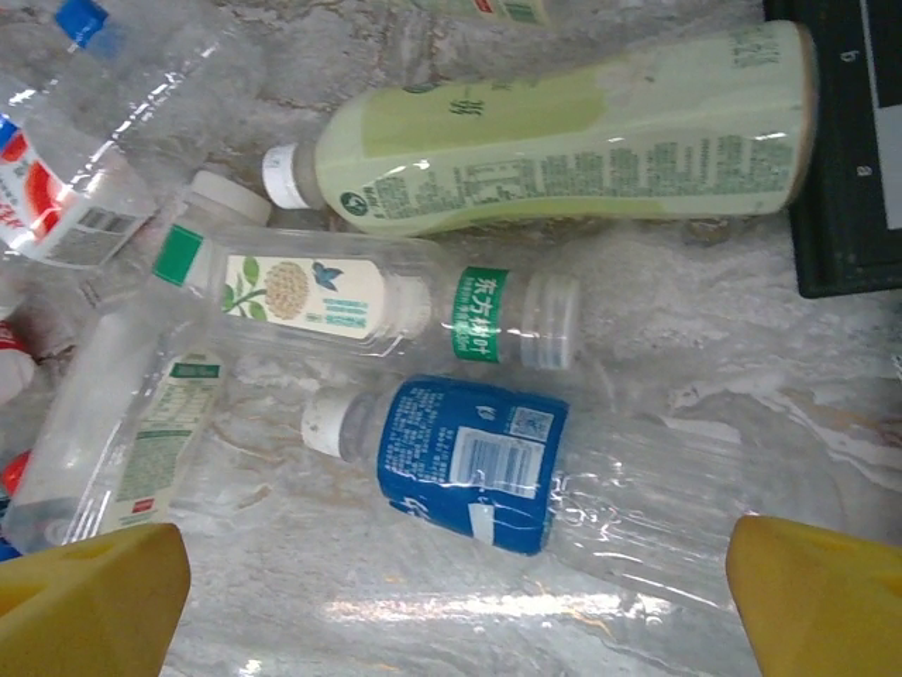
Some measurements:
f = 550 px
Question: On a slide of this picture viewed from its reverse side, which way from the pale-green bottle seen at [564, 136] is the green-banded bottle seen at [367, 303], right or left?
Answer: right

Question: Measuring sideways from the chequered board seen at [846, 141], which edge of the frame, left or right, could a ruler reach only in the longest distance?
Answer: left

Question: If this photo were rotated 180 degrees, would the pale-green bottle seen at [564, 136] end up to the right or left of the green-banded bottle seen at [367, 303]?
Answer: left

